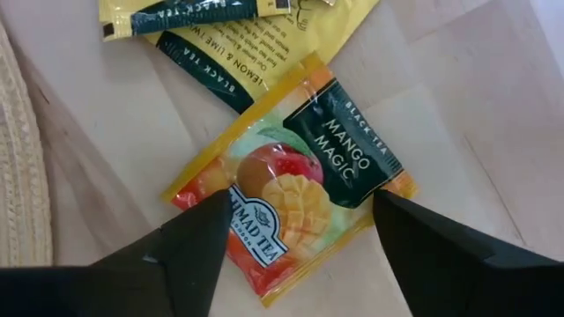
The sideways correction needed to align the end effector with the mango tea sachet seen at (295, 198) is 6 mm left.
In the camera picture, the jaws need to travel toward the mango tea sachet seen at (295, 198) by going up.
